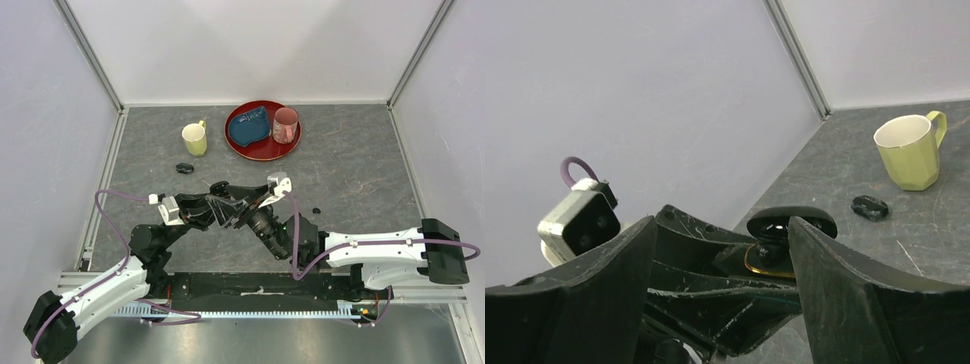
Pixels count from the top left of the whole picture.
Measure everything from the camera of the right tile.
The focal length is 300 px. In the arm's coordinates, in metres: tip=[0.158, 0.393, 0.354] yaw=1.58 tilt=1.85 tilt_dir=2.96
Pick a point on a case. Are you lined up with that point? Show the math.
Case: at (776, 261)
Going straight down, the gripper lands at: (767, 278)
Offset right in the image ~ 0.010 m
Offset up in the image ~ 0.006 m
Image right, in the arm's axes = (cos(yaw), sin(yaw)) = (cos(1.58), sin(1.58)) = (-0.009, 1.000)
Image up, in the arm's axes = (-sin(yaw), cos(yaw)) = (-1.000, -0.009)
Move = offset right * image right + offset up * image up = 0.010 * (-0.009, 1.000) + 0.006 * (-1.000, -0.009) = (-0.006, 0.010) m
New position = tip + move = (0.158, 0.393) + (-0.006, 0.010) = (0.152, 0.403) m
Length of the move = sqrt((-0.006)**2 + 0.010**2) = 0.012 m
Lined up (within 0.02 m)? 0.012 < 0.02, so yes
